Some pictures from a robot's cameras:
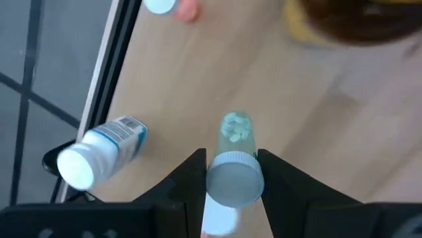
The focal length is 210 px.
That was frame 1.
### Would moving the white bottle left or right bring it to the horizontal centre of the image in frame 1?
Right

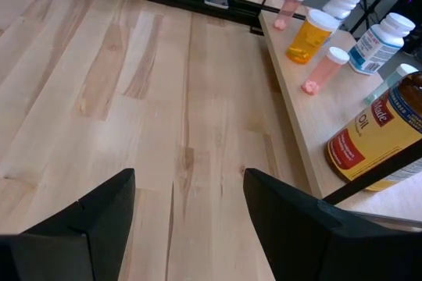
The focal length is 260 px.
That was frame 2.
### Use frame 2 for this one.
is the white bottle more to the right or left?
Right

